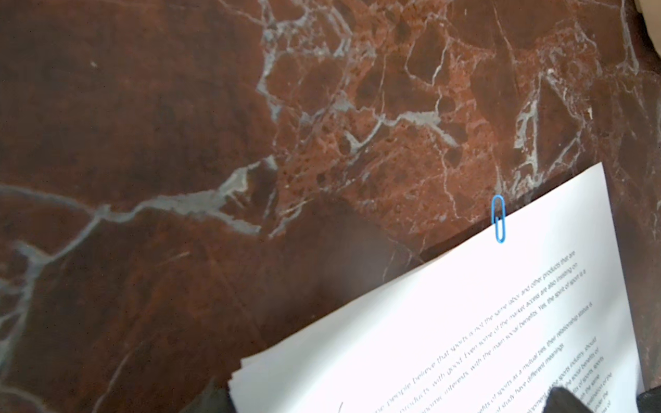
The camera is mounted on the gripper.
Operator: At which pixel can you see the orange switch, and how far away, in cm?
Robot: I can't see the orange switch here.
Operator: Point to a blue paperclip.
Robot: column 498, row 219
